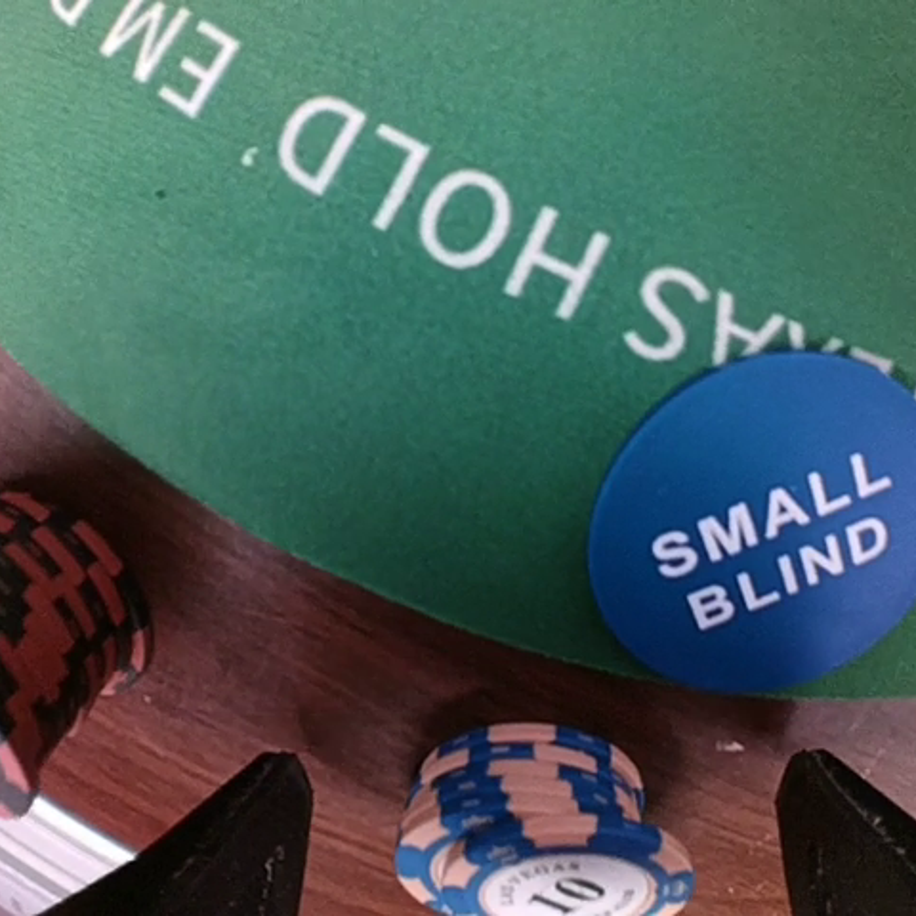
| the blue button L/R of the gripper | right |
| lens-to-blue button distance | 7.3 centimetres |
